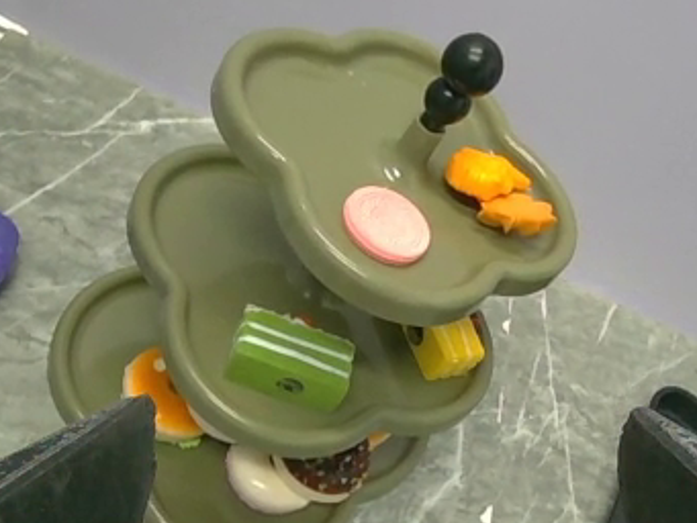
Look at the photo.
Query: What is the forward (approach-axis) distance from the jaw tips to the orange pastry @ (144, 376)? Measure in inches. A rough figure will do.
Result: 9
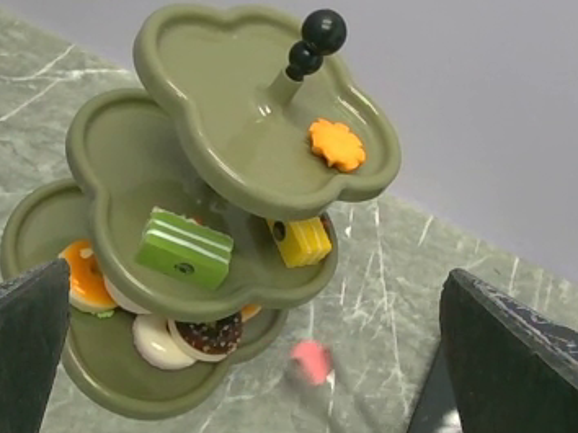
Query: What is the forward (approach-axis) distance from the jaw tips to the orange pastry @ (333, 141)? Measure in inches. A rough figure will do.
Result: 9
